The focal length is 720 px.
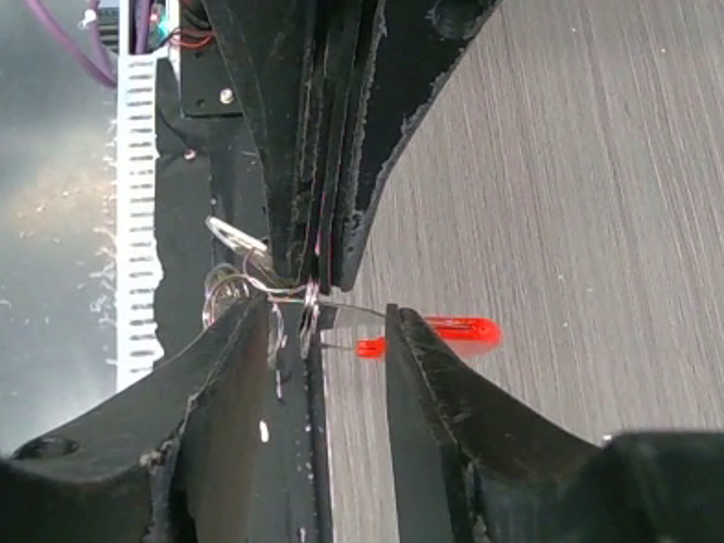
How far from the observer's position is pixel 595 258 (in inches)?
20.77

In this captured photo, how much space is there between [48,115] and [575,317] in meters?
0.41

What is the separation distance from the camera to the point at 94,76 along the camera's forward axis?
530mm

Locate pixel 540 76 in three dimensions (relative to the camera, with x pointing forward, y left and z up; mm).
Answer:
(557, -139, 152)

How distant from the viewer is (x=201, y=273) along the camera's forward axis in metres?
0.50

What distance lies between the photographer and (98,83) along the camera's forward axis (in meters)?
0.53

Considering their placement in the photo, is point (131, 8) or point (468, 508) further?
point (131, 8)

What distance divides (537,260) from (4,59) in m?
0.43

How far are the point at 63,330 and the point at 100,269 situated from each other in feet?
0.16

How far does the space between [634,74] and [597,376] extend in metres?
0.24

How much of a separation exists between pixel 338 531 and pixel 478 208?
24.2cm

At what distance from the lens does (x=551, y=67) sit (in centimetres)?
56.0

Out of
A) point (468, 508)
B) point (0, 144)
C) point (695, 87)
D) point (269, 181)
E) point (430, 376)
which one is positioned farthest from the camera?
point (695, 87)

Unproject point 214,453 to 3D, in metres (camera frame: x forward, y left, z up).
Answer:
(0.089, 0.018, -0.022)

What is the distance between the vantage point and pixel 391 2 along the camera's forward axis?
0.10 metres

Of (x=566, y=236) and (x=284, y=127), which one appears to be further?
(x=566, y=236)

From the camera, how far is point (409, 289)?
0.51 metres

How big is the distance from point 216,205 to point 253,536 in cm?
22.5

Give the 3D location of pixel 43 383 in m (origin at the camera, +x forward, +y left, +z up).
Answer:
(0.481, 0.214, -0.075)

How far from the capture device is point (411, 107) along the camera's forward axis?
4.54 inches

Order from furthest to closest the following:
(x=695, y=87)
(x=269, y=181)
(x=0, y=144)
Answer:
(x=695, y=87) > (x=0, y=144) > (x=269, y=181)

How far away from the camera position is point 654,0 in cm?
57.9

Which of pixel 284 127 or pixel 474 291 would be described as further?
pixel 474 291
